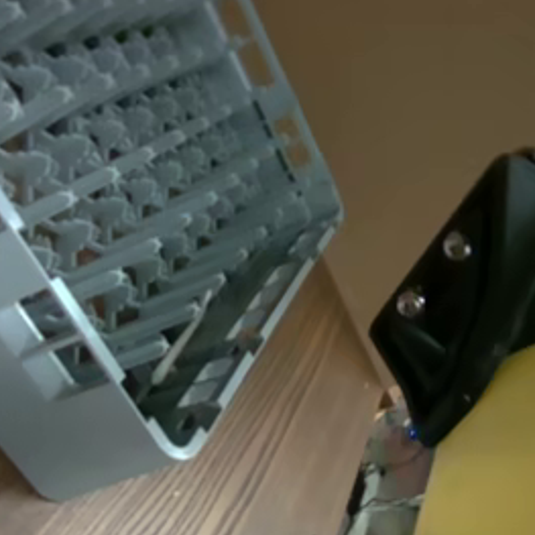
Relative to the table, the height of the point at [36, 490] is 0.0 cm.
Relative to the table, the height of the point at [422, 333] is 31.1 cm.
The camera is 35.8 cm above the table.
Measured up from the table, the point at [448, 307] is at 31.8 cm.
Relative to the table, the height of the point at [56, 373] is 6.5 cm.
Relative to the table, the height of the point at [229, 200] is 3.4 cm.
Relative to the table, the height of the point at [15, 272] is 8.7 cm.
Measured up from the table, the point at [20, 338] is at 6.0 cm.
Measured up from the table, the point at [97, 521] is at 0.0 cm.
